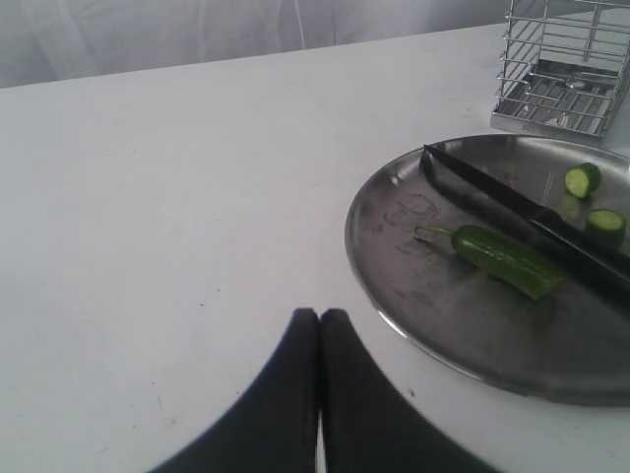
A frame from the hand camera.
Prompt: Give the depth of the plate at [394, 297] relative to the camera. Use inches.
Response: 12.5 inches

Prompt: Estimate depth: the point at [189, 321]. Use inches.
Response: 12.3 inches

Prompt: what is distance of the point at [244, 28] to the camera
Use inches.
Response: 27.5 inches

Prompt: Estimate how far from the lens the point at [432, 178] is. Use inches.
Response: 16.4 inches

